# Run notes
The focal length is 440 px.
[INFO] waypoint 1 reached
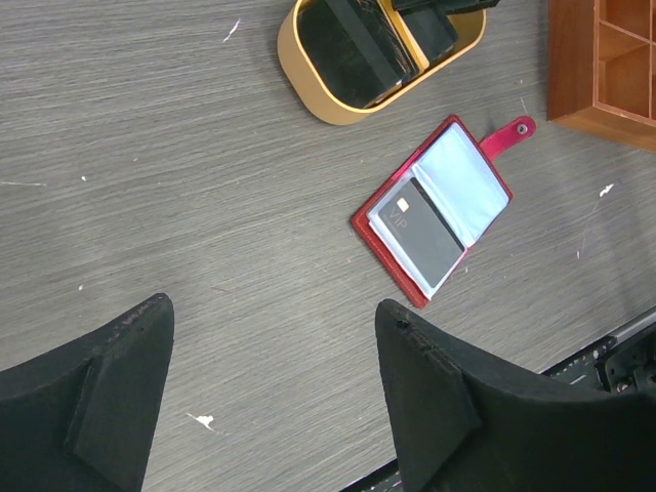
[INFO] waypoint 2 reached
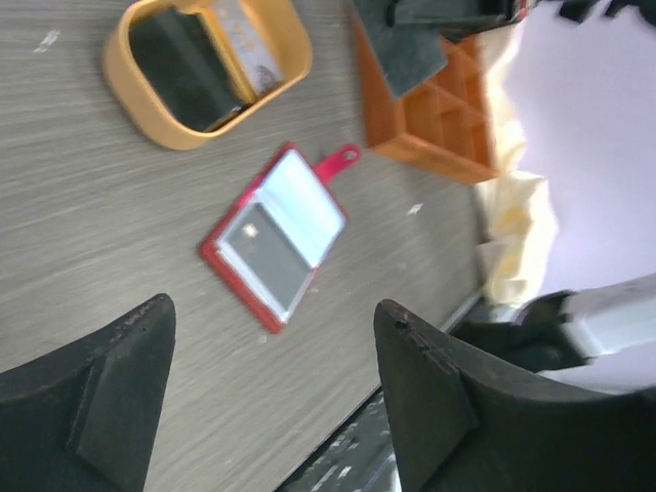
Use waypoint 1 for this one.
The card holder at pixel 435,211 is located 11 in from the end effector's fingertips.
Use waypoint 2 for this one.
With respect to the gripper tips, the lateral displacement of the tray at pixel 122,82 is 4 in to the left.
